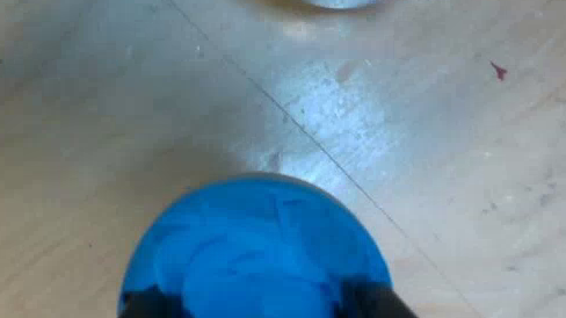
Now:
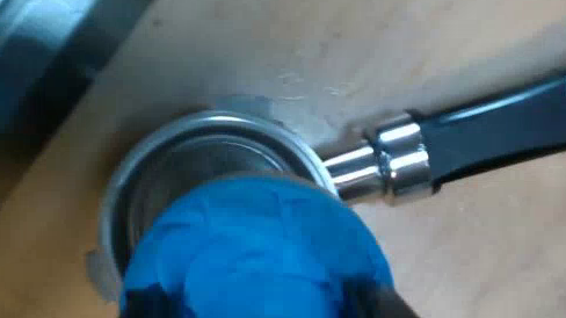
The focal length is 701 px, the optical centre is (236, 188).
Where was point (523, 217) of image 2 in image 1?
out of view
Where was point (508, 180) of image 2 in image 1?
out of view
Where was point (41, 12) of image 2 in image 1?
out of view
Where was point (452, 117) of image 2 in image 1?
out of view
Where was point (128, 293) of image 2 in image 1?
on the gripper
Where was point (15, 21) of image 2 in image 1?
out of view
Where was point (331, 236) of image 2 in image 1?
moved
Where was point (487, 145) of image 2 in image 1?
out of view
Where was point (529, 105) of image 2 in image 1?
out of view
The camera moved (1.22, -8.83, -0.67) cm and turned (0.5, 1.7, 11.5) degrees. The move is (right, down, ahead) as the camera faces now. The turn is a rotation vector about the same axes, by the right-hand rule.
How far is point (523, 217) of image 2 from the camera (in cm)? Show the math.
In image 1: out of view, so can't triangulate
Depth by eye ≈ 22.2 cm
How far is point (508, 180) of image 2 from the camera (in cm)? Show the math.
In image 1: out of view, so can't triangulate
Depth by eye ≈ 22.2 cm
